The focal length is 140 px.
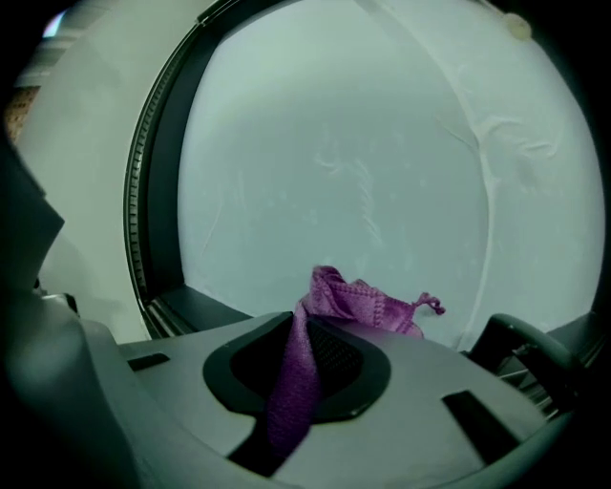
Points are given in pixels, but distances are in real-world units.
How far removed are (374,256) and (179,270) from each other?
0.306m

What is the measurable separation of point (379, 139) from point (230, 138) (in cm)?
16.5

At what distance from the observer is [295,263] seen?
122mm

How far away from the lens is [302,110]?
10.5cm

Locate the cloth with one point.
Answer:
(358, 304)

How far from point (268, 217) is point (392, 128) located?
0.126 metres

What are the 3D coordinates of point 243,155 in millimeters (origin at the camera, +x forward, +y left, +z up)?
(135, 67, 95)

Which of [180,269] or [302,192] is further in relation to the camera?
[180,269]

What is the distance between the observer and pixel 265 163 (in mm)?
125

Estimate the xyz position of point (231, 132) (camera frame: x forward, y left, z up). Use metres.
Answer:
(0.141, 0.092, 0.137)

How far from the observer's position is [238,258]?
15.1 centimetres

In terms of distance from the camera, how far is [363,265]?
0.100m

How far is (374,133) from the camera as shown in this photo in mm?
86

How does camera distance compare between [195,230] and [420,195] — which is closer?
[420,195]

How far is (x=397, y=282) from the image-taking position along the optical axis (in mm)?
91

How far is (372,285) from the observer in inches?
3.88

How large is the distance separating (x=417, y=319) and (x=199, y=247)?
0.880ft

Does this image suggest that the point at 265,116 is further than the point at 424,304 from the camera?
Yes
